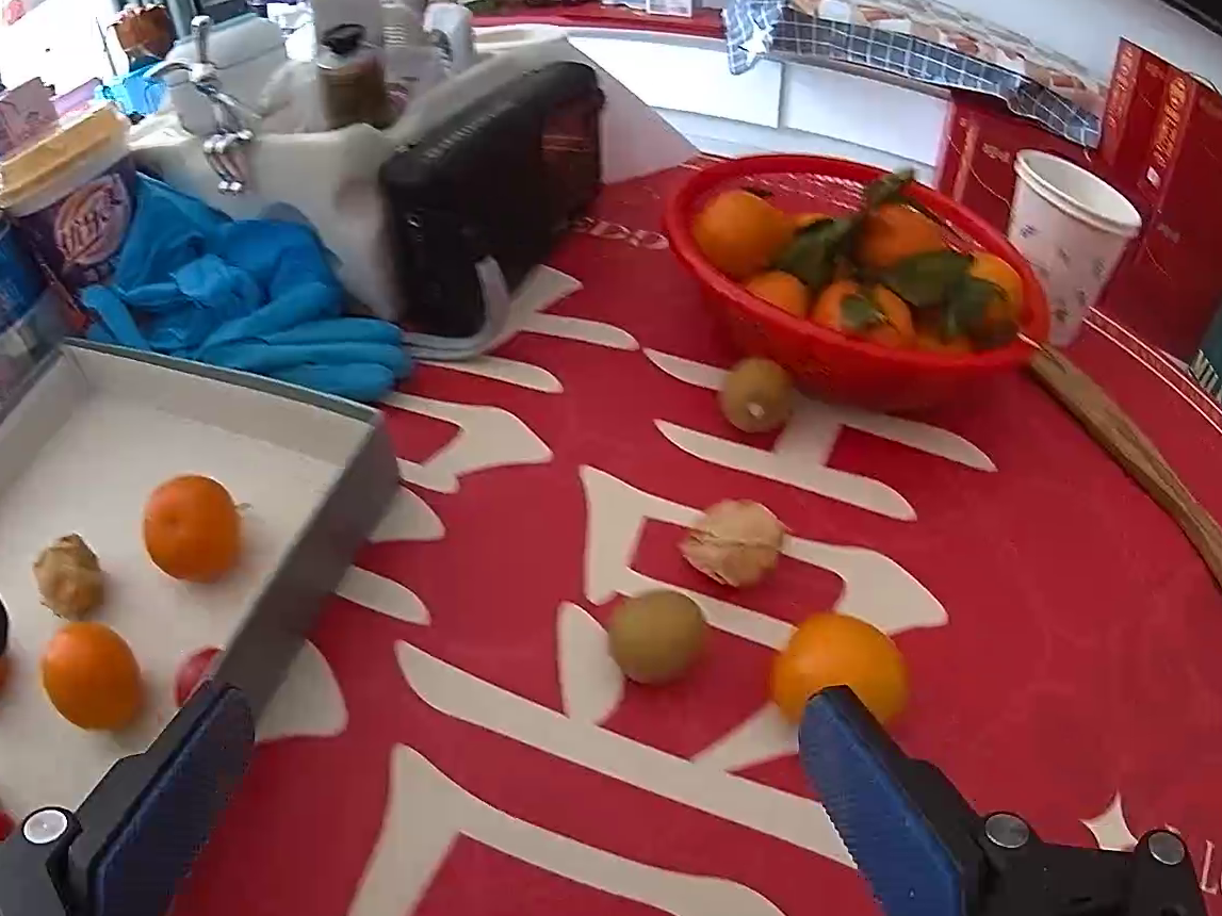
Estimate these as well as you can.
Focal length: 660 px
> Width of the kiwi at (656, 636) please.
3 centimeters
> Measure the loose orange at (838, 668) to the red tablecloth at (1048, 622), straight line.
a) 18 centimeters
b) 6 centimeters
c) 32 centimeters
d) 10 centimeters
d)
